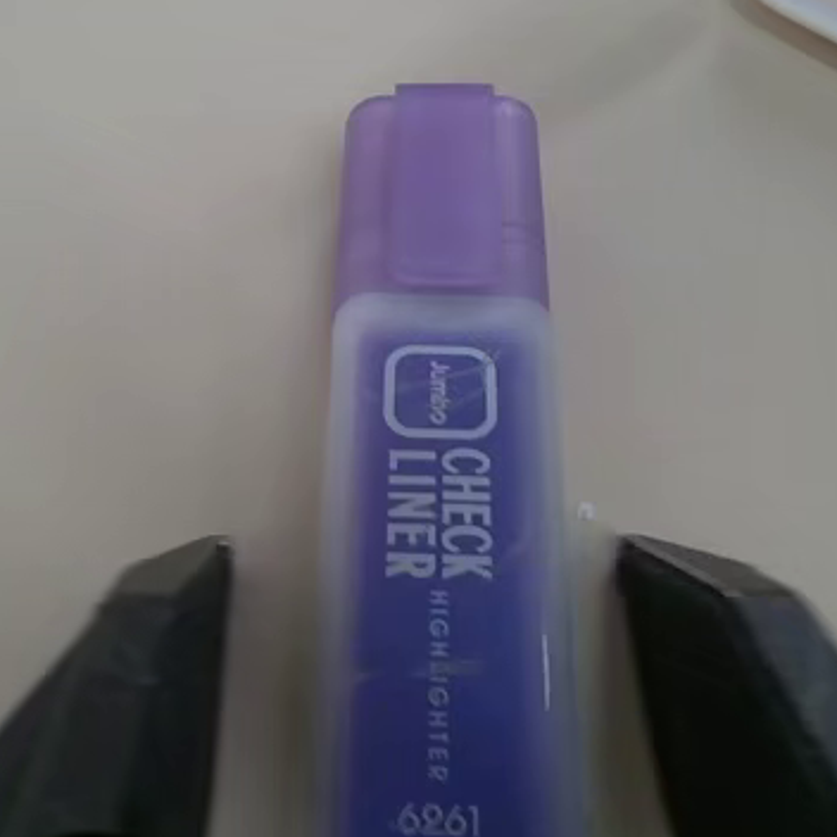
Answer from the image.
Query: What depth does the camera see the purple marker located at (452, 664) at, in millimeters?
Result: 88 mm
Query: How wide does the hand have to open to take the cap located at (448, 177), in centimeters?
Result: 2.5 cm
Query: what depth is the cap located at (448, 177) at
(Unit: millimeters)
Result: 117 mm
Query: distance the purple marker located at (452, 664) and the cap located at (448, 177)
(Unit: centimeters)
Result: 6.3 cm
